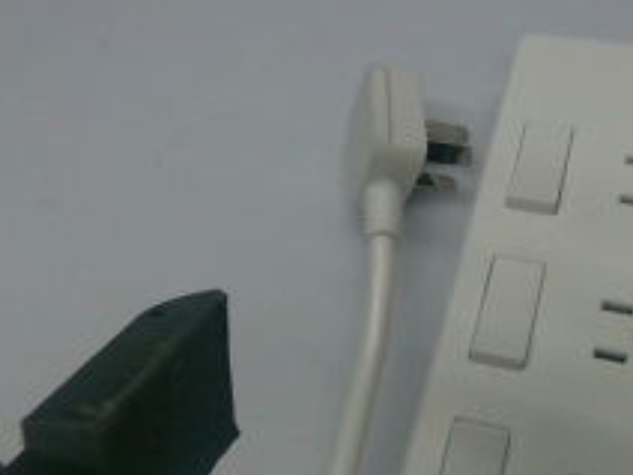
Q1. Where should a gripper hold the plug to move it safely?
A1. By its white plastic body, not the prongs or cord.

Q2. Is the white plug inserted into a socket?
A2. No, it is unplugged.

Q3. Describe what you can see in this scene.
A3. A white electrical plug with a cord lies on a pale grey surface next to a white panel with switches and slots. A dark gripper finger reaches in from the lower left.

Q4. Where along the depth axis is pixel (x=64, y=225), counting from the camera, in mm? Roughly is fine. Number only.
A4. 244

